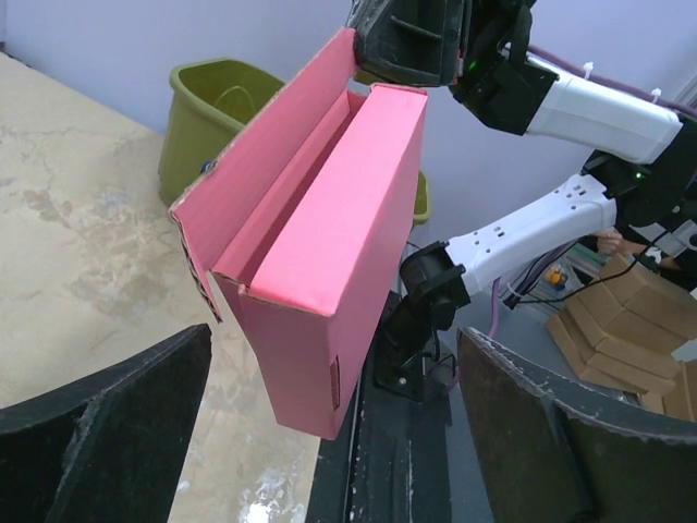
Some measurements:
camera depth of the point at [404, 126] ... 16.6 cm.
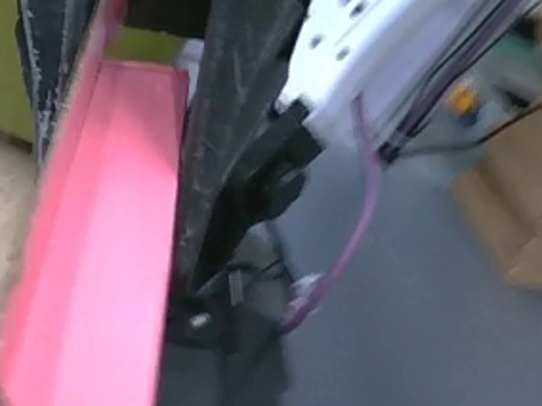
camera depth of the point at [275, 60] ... 16.9 cm.
